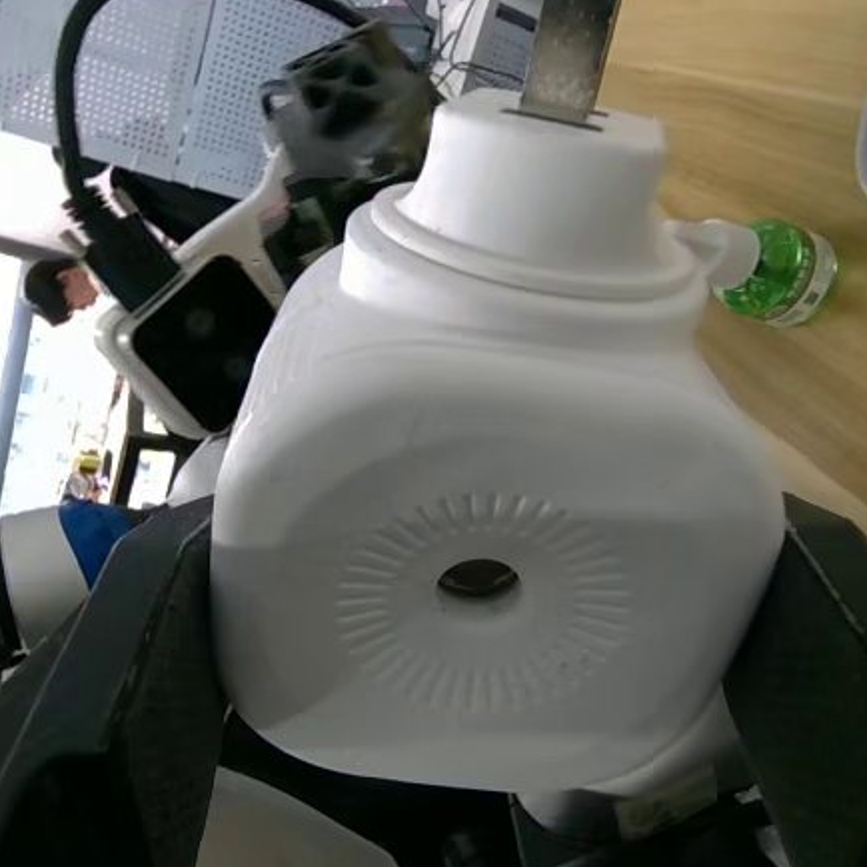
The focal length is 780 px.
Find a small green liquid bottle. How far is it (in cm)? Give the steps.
Pixel: (794, 274)
Edge pixels: (760, 318), (804, 228)
Apparent size = sqrt((804 - 760)^2 + (318 - 228)^2) = 100 px
True size ≈ 4.3 cm
Depth = focal length * true size / apparent size = 780 * 4.3 / 100 = 33.5 cm
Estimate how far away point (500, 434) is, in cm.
7.0
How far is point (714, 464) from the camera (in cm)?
7.2
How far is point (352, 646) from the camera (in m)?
0.083
